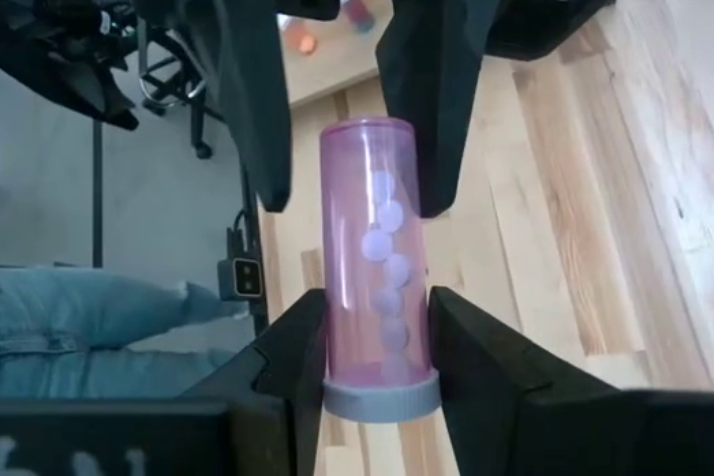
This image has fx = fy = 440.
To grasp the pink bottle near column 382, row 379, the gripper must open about 2.1 cm.
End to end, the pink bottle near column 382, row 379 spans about 6.3 cm.
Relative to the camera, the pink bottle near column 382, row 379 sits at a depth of 8.5 cm.
